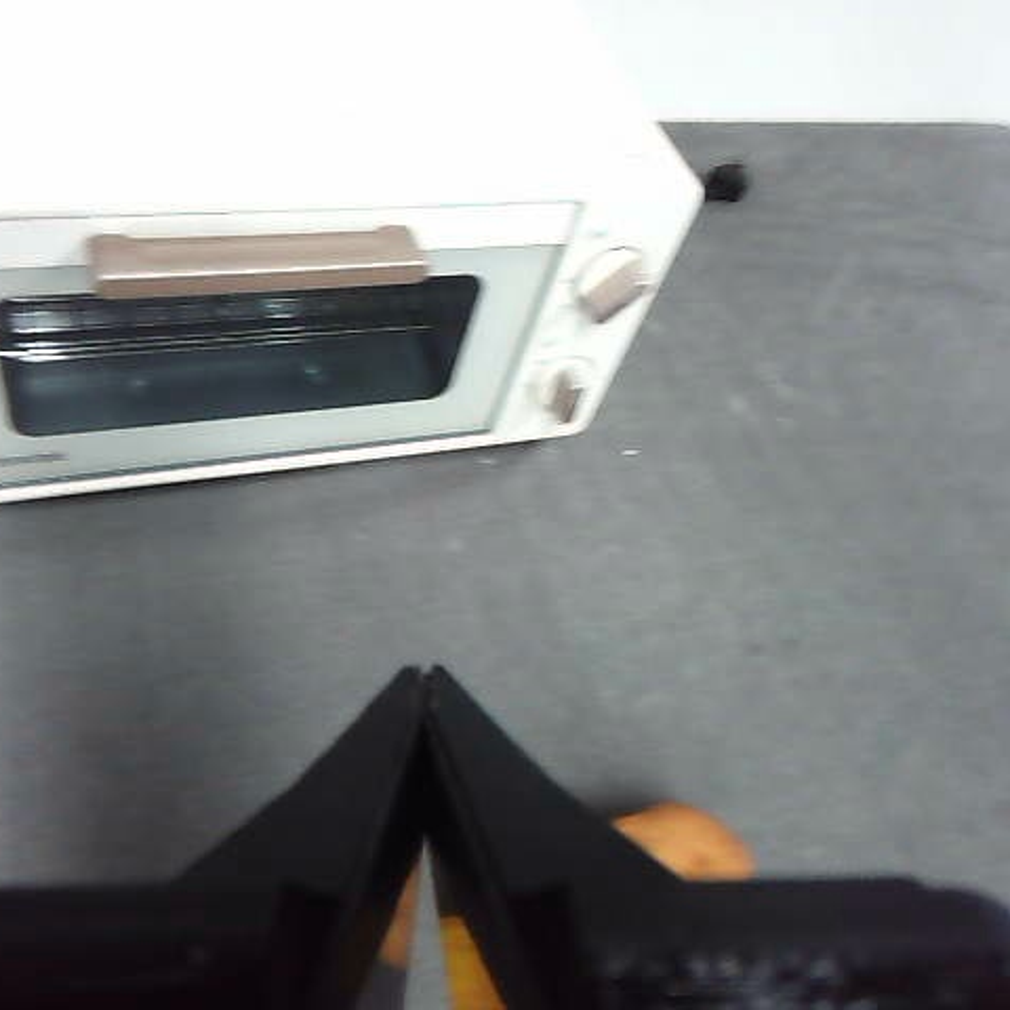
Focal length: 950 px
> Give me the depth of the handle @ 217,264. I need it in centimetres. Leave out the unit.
37.5
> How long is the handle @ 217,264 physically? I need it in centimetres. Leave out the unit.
13.3
